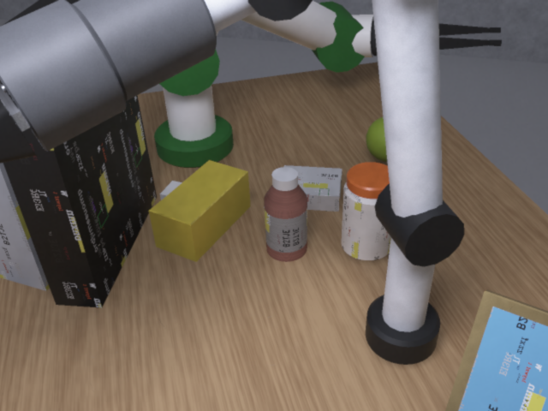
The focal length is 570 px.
Input: Report the depth value at the jar at (361, 214). Report lengths in centimetres. A rough figure will do.
Output: ~65 cm
Input: Please report the distance between the lens and the bottle at (286, 217). Report lengths in centimetres. A rough figure will do.
Output: ~66 cm
Input: Say which is nearer to the lens: the spot at pixel (426, 190) or the block at (200, 210).
Output: the spot at pixel (426, 190)
Input: the spot at pixel (373, 141) vs the spot at pixel (355, 233), which is further away
Output: the spot at pixel (373, 141)
